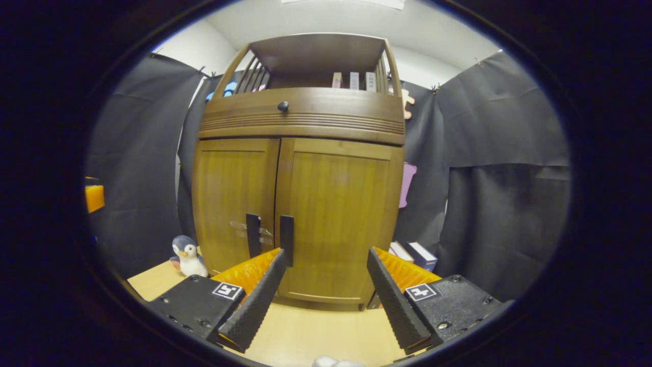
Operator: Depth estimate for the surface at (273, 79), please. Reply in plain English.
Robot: Approximately 699 millimetres.
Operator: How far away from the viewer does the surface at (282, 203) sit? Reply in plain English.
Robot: The surface at (282, 203) sits about 355 millimetres away.
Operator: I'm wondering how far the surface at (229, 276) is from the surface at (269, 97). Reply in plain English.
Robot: Around 421 millimetres, point to point.
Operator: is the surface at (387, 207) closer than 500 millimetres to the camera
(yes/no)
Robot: yes
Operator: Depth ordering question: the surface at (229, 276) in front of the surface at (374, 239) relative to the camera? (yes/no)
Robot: yes
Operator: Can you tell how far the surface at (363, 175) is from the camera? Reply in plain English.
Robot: It's about 338 millimetres away.
